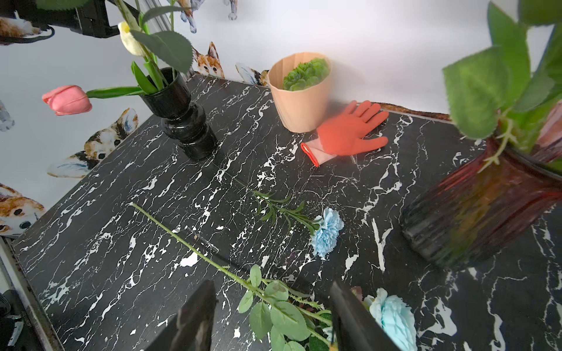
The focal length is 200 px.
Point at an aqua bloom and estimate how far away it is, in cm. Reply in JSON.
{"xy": [325, 239], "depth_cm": 29.6}
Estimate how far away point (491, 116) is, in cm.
11.0
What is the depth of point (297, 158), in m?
0.445
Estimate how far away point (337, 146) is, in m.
0.420
